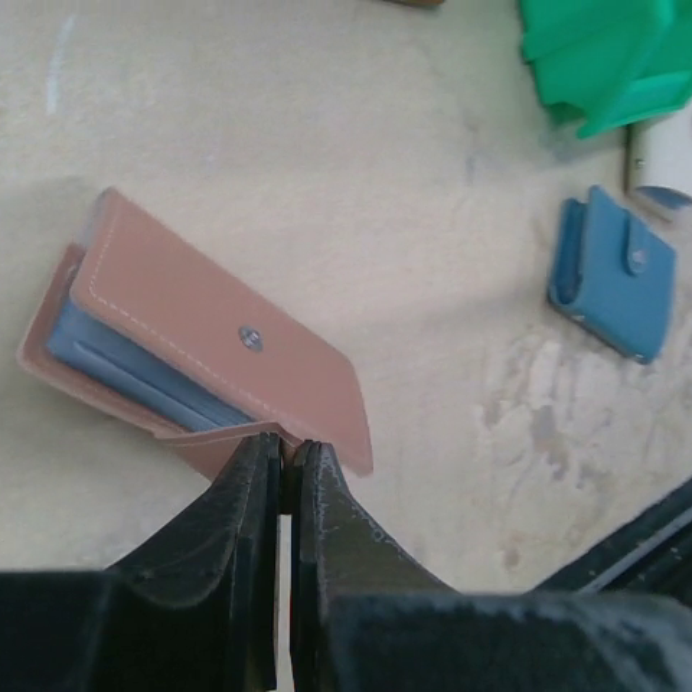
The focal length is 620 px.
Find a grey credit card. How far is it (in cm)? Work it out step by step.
Pixel: (88, 345)
Endpoints: (55, 325), (217, 428)
Size in pixels = sqrt((217 - 55)^2 + (428 - 325)^2) = 192 px
Real size: about 5.1 cm
Depth = focal length * real size / size in pixels = 620 * 5.1 / 192 = 16.5 cm
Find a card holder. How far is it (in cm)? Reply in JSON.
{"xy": [156, 339], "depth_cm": 15.1}
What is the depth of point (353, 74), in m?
0.276
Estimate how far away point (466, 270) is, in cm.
31.8
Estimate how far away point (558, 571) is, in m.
0.361
